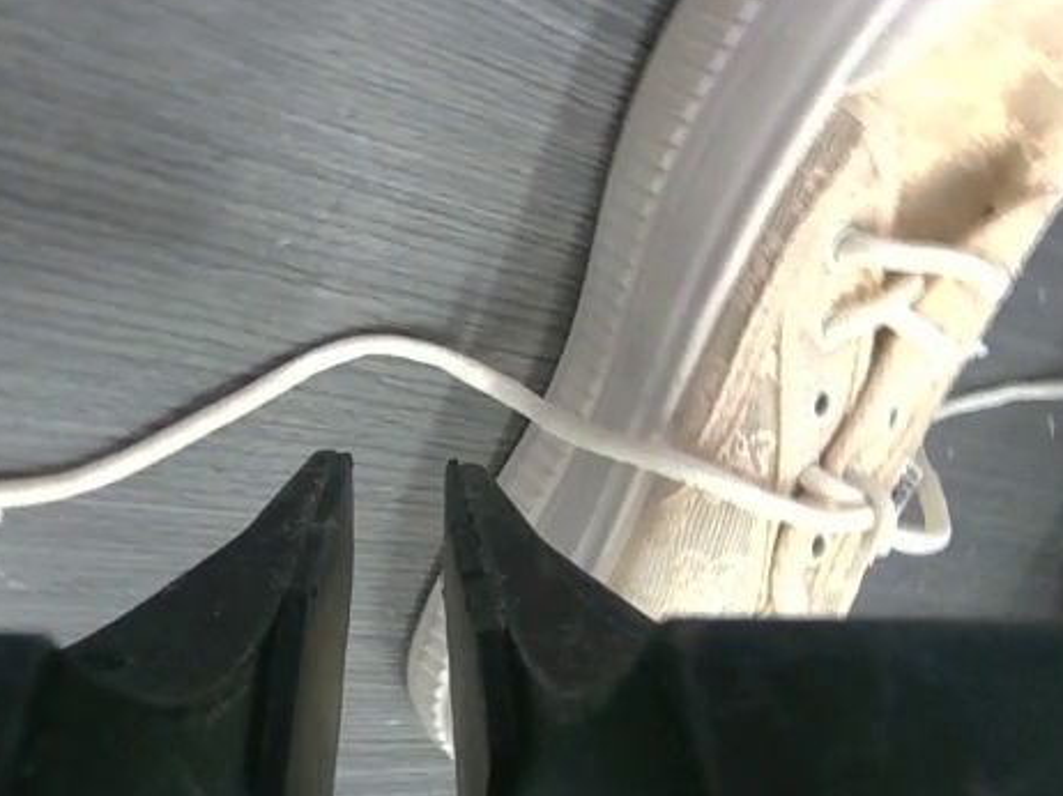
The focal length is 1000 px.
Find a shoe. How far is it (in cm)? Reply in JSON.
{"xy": [907, 33], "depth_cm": 16.8}
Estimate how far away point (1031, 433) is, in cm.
33.2
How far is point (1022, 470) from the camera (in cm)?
34.0
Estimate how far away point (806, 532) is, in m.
0.204
